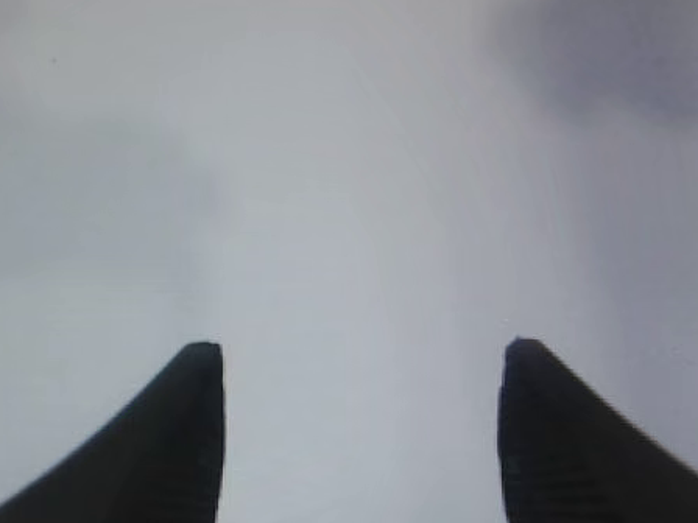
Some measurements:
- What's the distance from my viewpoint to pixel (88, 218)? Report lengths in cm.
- 35.0 centimeters
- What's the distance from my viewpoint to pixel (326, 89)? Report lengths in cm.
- 33.5 centimeters
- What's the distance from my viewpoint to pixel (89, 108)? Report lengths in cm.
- 34.9 centimeters
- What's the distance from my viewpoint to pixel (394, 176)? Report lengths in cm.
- 33.2 centimeters
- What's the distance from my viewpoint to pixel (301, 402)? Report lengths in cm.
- 34.0 centimeters
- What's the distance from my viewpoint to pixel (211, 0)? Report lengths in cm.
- 34.0 centimeters
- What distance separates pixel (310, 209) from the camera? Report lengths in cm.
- 33.7 centimeters
